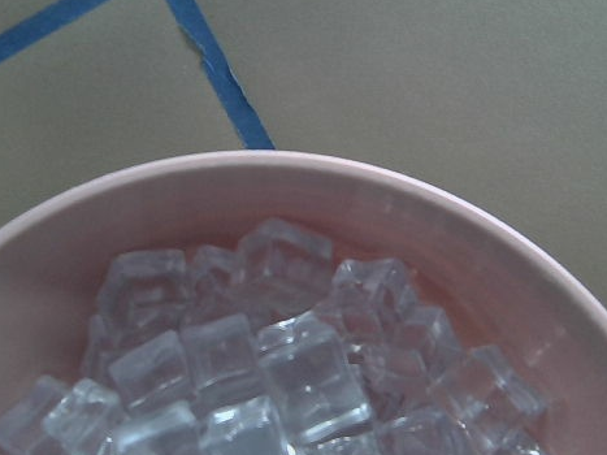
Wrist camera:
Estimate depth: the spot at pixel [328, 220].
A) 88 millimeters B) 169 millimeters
B)
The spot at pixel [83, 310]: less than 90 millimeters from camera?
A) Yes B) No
B)
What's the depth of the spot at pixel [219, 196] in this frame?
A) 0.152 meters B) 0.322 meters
A)
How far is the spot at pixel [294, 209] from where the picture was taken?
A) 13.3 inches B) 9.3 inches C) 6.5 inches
C)
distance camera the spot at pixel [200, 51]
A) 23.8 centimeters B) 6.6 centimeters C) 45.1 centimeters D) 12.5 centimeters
A)
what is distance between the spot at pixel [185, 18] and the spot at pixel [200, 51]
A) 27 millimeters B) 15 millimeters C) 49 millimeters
B)
